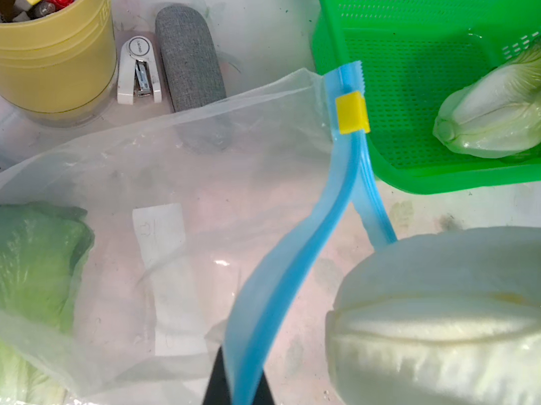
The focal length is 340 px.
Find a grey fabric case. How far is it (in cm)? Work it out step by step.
Pixel: (188, 57)
Edges: (161, 62), (214, 47)
Apparent size = √((214 − 161)² + (62 − 47)²) = 55 px
Actual size ≈ 5.9 cm
Depth = focal length × actual size ÷ apparent size = 340 × 5.9 ÷ 55 = 36.5 cm
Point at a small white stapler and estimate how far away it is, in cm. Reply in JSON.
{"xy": [137, 71], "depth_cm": 34.5}
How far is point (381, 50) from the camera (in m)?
0.47
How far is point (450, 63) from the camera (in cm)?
49.1
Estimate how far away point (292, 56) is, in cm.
42.9
